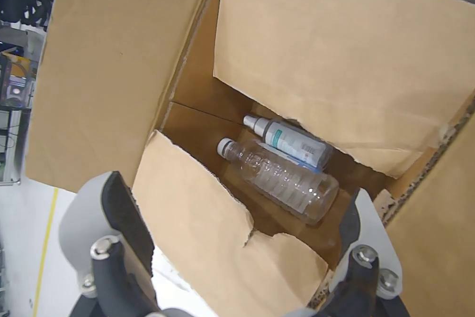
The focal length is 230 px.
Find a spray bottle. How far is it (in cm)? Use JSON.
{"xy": [291, 144], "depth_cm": 30.0}
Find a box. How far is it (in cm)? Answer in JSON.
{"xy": [324, 45], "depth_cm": 18.0}
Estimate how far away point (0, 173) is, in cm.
246.2
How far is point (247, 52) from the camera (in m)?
0.23
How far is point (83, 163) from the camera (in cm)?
26.1
